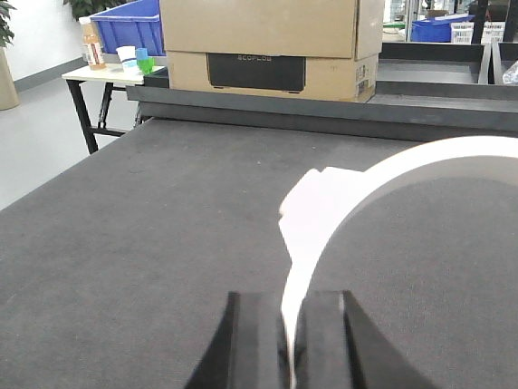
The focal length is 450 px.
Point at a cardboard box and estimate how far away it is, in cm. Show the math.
Pixel: (273, 41)
Edges: (164, 29), (381, 29)
Size in the image = 381 - 164 = 217 px
Physical size ~ 50.4 cm
Distance from the camera = focal length * physical size / size in the image = 450 * 50.4 / 217 = 104.5 cm
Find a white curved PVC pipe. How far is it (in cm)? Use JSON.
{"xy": [453, 157], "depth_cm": 11.9}
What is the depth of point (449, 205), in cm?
73.9
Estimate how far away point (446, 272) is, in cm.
59.9
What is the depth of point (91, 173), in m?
0.913
